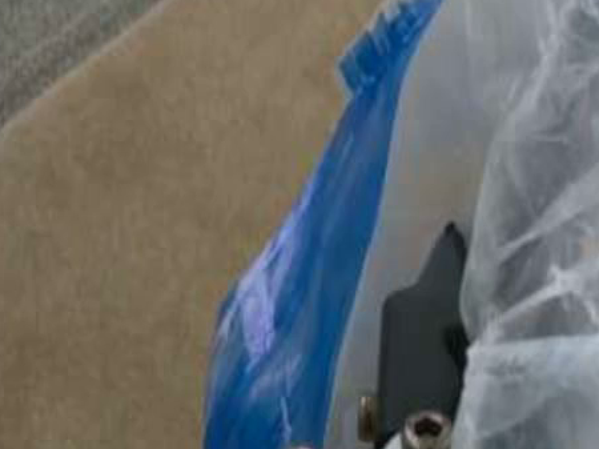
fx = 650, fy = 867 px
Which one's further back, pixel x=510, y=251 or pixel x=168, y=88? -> pixel x=168, y=88
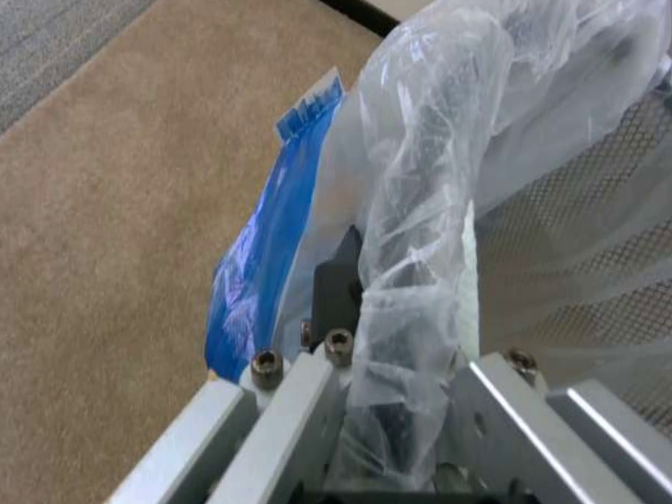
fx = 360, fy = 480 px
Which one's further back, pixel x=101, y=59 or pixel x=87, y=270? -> pixel x=101, y=59
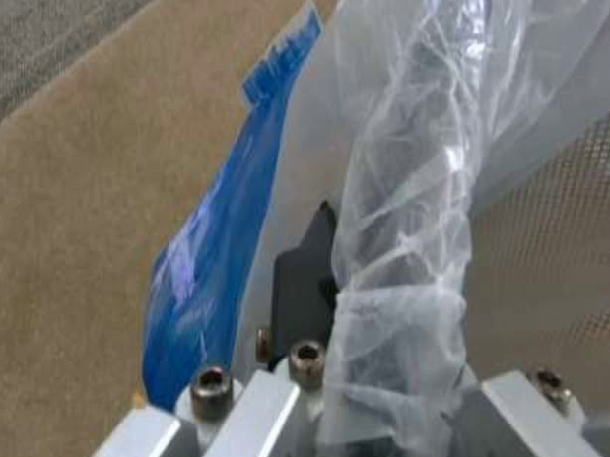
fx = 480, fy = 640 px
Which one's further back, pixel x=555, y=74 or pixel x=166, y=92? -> pixel x=166, y=92
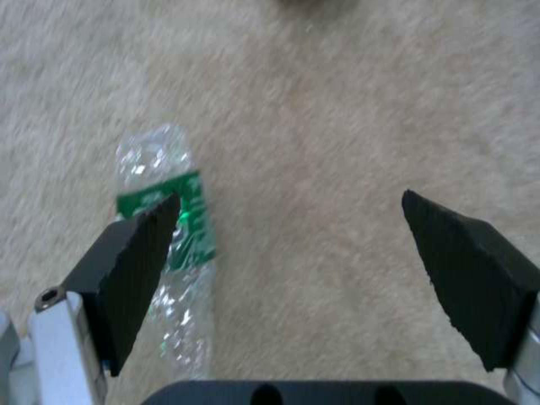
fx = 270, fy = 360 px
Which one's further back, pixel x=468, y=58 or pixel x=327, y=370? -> pixel x=468, y=58
